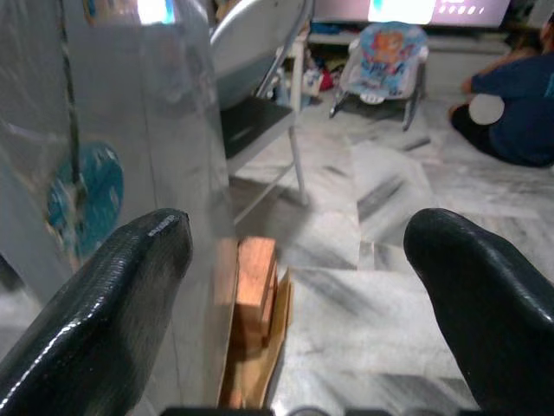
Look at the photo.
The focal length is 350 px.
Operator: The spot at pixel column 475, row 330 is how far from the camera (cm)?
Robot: 7.3 centimeters from the camera.
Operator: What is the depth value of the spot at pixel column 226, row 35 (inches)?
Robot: Maybe 26.1 inches.
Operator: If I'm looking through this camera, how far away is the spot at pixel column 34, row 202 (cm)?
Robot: Depth: 17.3 centimeters.
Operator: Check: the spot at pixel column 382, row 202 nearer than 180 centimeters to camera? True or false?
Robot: true
